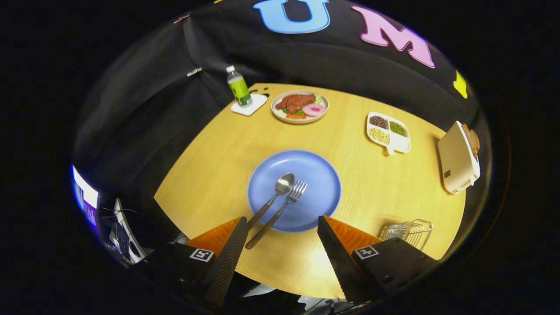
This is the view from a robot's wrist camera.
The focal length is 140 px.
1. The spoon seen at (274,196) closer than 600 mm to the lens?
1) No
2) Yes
2)
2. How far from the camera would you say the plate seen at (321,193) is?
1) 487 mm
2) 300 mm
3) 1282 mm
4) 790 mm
2)
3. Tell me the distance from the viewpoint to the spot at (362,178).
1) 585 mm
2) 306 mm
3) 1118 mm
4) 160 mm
2)
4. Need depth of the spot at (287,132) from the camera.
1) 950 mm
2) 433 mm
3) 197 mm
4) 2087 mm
2)
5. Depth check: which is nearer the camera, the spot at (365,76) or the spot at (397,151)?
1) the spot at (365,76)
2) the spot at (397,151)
2)
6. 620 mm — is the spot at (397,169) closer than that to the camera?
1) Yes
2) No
1)
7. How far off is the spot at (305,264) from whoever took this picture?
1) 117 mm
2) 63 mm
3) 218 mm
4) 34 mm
3)
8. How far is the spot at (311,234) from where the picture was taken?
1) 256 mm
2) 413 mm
1)
